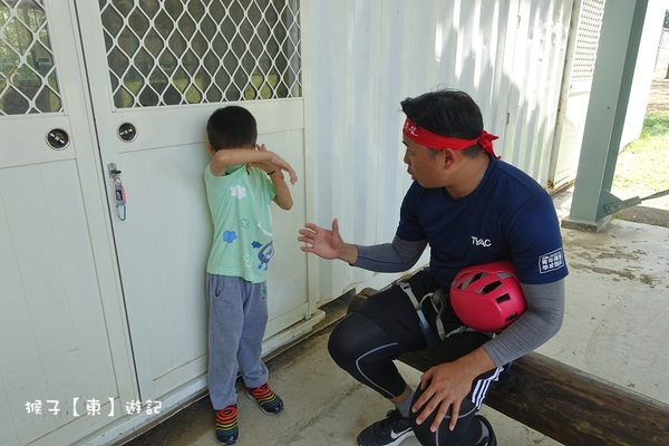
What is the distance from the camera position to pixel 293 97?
2.20 m

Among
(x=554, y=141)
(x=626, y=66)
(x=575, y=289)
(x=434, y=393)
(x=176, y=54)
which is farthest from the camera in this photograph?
(x=554, y=141)

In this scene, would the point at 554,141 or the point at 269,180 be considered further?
the point at 554,141

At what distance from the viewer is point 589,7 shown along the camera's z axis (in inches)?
210

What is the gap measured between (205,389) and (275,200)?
0.97 m

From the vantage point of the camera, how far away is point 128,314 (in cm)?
180

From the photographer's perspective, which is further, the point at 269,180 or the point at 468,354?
the point at 269,180

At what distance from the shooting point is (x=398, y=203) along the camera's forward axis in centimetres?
314

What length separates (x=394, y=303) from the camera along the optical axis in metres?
1.84

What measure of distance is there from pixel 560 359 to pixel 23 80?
263 centimetres

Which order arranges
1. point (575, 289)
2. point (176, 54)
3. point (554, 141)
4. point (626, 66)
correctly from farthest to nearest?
1. point (554, 141)
2. point (626, 66)
3. point (575, 289)
4. point (176, 54)

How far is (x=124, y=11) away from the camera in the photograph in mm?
1574

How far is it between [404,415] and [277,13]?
1.78 meters

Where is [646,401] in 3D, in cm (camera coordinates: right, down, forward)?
(99, 57, 149)

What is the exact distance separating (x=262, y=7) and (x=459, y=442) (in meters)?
1.85

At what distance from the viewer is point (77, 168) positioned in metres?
1.55

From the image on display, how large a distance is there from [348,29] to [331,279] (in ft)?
4.51

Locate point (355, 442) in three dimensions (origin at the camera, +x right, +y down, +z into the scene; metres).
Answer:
(0.09, 0.90, 1.93)

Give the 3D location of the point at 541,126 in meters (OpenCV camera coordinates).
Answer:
(2.19, -1.02, 4.95)

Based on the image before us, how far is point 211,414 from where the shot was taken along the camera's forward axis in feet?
6.84

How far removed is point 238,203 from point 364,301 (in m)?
0.74

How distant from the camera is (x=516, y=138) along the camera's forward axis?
442 cm

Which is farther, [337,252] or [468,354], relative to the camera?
[337,252]
